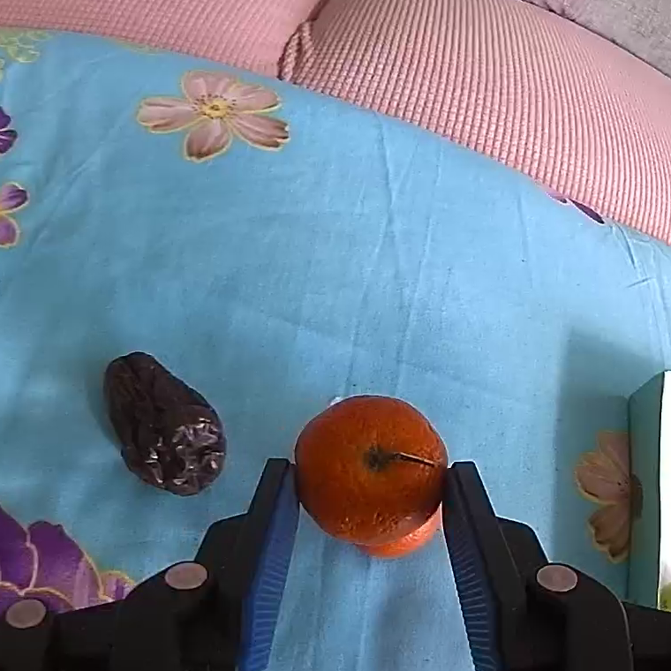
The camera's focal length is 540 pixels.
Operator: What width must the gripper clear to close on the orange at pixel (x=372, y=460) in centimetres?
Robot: 3.2
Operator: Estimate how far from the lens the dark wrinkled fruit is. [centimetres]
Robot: 17.2
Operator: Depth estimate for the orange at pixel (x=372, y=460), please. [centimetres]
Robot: 11.1
